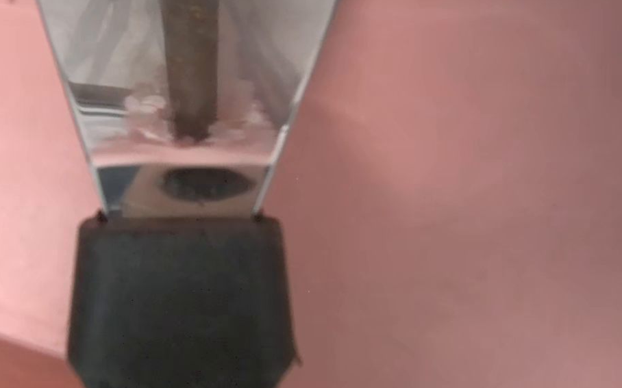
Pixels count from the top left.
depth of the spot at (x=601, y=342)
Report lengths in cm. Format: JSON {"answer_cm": 11.5}
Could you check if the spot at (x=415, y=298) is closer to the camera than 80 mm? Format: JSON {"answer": false}
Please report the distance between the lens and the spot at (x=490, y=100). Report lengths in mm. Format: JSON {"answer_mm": 98}
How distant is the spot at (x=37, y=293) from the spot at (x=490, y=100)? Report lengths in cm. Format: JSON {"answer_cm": 9.6}
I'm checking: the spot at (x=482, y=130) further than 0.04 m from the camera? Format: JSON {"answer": true}
